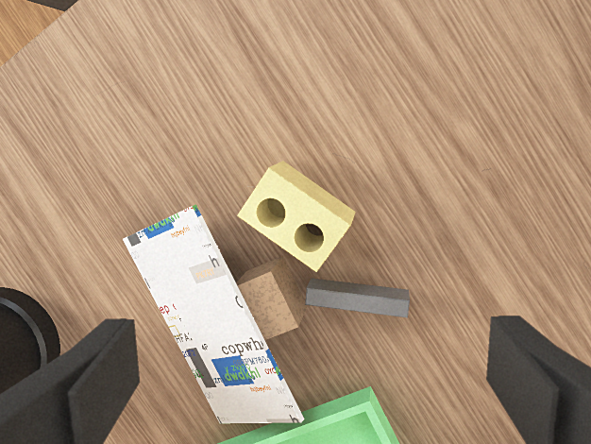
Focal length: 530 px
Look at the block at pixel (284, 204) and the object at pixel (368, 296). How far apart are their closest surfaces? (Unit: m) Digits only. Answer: 0.02
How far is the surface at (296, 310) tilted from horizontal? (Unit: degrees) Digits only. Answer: 90
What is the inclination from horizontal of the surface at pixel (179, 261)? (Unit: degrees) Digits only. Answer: 28
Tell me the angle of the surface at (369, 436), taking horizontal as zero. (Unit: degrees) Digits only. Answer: 0
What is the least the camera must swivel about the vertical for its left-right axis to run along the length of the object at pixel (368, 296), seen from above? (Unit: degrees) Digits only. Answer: 4
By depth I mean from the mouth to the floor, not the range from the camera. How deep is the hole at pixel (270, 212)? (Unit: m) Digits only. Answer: 0.03
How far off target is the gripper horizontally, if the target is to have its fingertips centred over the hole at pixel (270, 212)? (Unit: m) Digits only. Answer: 0.05
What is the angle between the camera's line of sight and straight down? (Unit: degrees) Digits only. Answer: 16
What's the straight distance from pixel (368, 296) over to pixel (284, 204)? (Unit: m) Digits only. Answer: 0.09
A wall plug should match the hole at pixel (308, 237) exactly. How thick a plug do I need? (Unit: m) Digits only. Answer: 0.02
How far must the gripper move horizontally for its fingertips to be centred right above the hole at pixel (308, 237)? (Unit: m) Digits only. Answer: 0.03
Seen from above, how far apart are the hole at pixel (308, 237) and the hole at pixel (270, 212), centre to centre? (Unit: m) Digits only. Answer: 0.03
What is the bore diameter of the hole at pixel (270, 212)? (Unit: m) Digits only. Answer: 0.02
